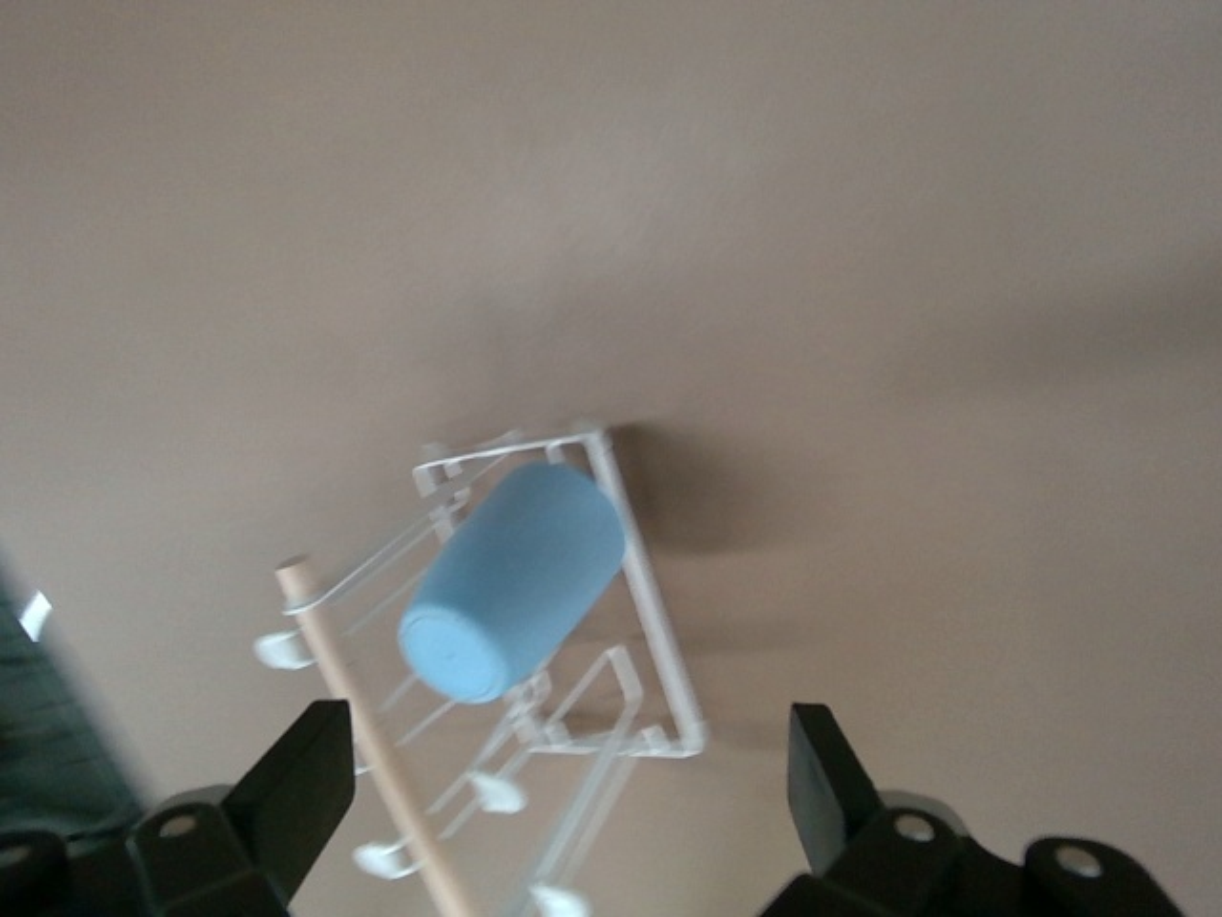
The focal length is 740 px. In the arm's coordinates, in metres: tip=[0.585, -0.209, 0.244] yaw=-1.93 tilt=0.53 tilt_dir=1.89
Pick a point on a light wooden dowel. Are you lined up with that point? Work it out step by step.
Light wooden dowel: at (373, 736)
Going straight down, the gripper lands at: (800, 406)
Gap right in the picture ~ -0.145 m
Gap up in the picture ~ -0.118 m
Picture right, in the arm's axes = (cos(yaw), sin(yaw)) = (cos(-1.93), sin(-1.93)) = (-0.352, -0.936)
Picture up, in the arm's axes = (-sin(yaw), cos(yaw)) = (0.936, -0.352)
Move = gap right * picture right + gap up * picture up = -0.145 * (-0.352, -0.936) + (-0.118) * (0.936, -0.352) = (-0.059, 0.177) m
Target = tip + move = (0.585, -0.209) + (-0.059, 0.177) = (0.526, -0.032) m
Distance to move = sqrt((-0.059)**2 + 0.177**2) = 0.187 m
Lined up (within 0.02 m)? 0.187 >= 0.02, so no
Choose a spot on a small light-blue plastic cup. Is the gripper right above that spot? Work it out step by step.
Small light-blue plastic cup: at (512, 583)
Going straight down, the gripper lands at: (800, 406)
Gap right in the picture ~ -0.089 m
Gap up in the picture ~ -0.046 m
Picture right, in the arm's axes = (cos(yaw), sin(yaw)) = (cos(-1.93), sin(-1.93)) = (-0.352, -0.936)
Picture up, in the arm's axes = (-sin(yaw), cos(yaw)) = (0.936, -0.352)
Move = gap right * picture right + gap up * picture up = -0.089 * (-0.352, -0.936) + (-0.046) * (0.936, -0.352) = (-0.012, 0.099) m
Target = tip + move = (0.585, -0.209) + (-0.012, 0.099) = (0.573, -0.110) m
Distance to move = sqrt((-0.012)**2 + 0.099**2) = 0.100 m
Lined up (within 0.02 m)? 0.100 >= 0.02, so no
